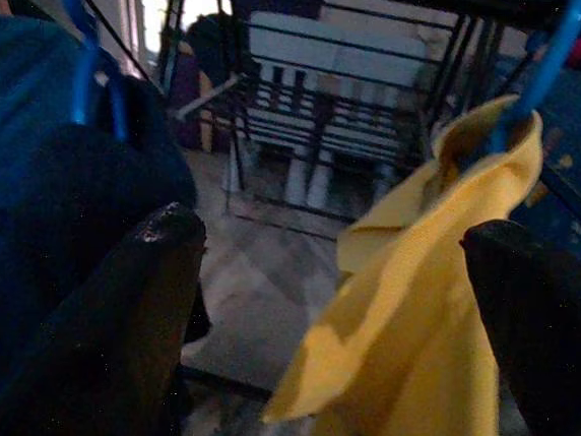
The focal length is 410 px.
- Please compare pixel (551,397) and pixel (90,193) and say which is nearer to the camera.
(A) pixel (90,193)
(B) pixel (551,397)
- B
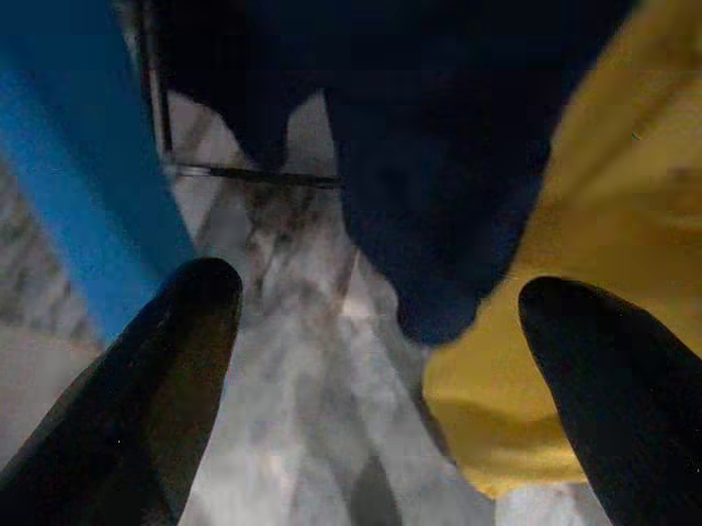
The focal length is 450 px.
- Please compare pixel (111,356) and pixel (222,205) and say which is nearer to the camera.
(A) pixel (222,205)
(B) pixel (111,356)
- B
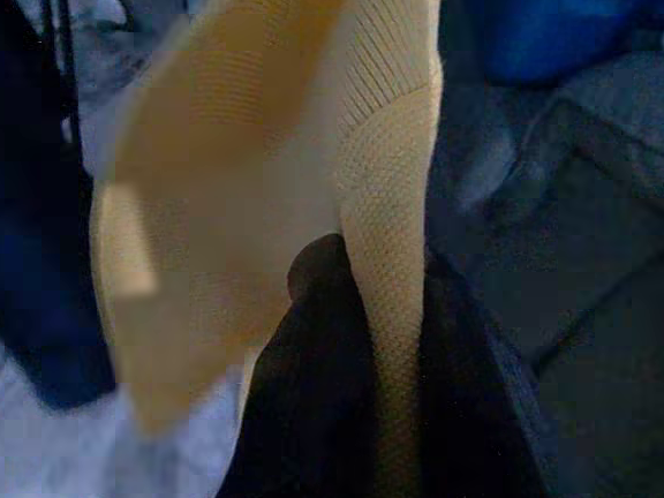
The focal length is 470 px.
- Please compare pixel (204,85) and pixel (379,271) and say which is nearer to the camera.
(A) pixel (204,85)
(B) pixel (379,271)
- B
